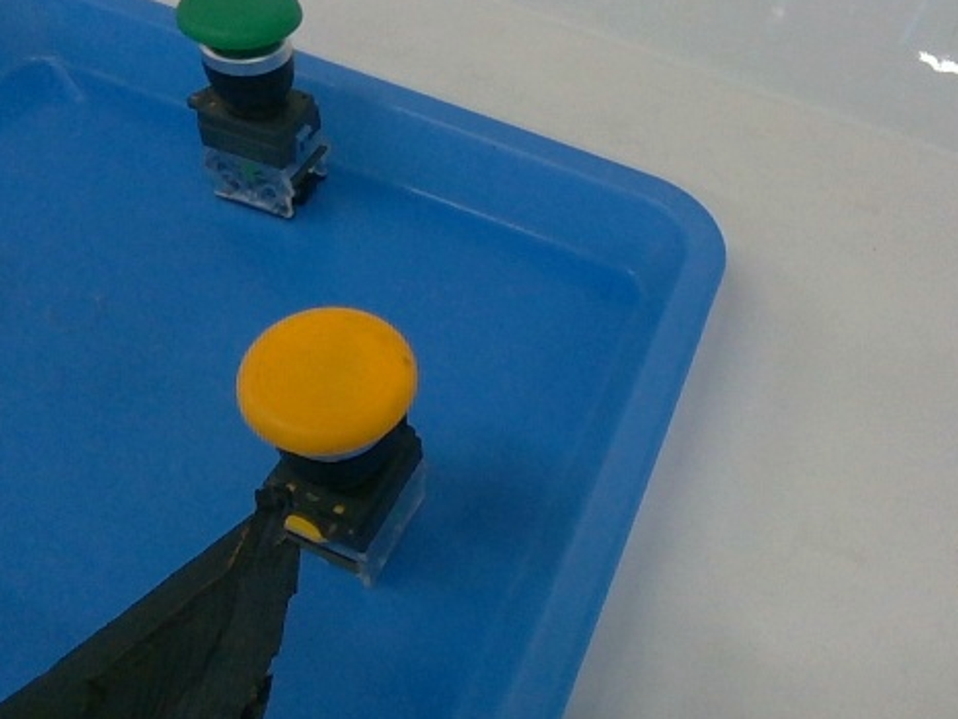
What's the camera depth reading for the shallow blue tray @ [79, 296]? I need it in mm.
From the viewpoint of this photo, the shallow blue tray @ [79, 296] is 277 mm away.
What does the yellow button @ [325, 379] measure across? I need it in mm.
Width-wise, the yellow button @ [325, 379] comes in at 37 mm.
How far away does the green-capped button @ [243, 15] sit from the point where this was shot? I need it in mm.
From the viewpoint of this photo, the green-capped button @ [243, 15] is 257 mm away.
